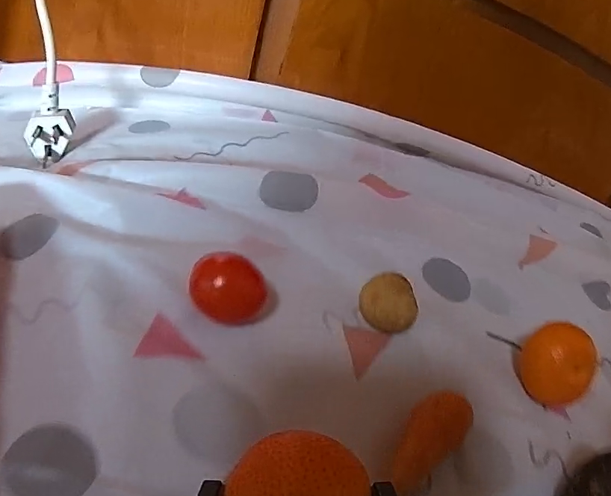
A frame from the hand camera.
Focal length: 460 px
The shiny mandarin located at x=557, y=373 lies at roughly 17.8 centimetres from the camera.
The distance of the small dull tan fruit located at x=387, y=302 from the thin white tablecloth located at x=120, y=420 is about 11.7 centimetres.
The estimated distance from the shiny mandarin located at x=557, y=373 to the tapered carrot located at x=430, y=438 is 8.1 centimetres.
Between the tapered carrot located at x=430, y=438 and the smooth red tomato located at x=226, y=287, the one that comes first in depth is the tapered carrot.
